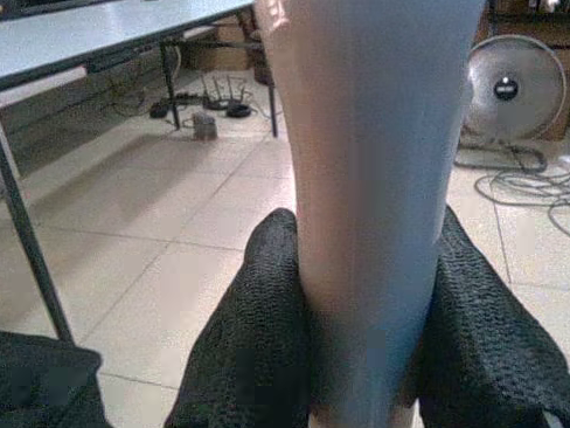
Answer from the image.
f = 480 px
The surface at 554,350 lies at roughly 59mm from the camera.
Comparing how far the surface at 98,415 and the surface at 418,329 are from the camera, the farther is the surface at 98,415.
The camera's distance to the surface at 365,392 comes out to 70mm.
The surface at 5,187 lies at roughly 941mm from the camera.
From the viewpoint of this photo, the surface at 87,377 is 834mm away.
